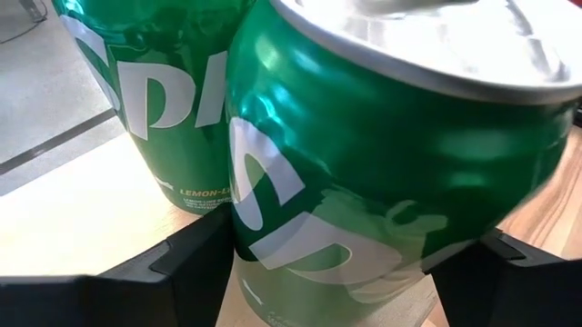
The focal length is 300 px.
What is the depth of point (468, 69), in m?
0.049
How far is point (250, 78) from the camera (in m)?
0.064
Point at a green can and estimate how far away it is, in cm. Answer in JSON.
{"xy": [382, 173], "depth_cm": 5.5}
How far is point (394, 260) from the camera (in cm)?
6.9
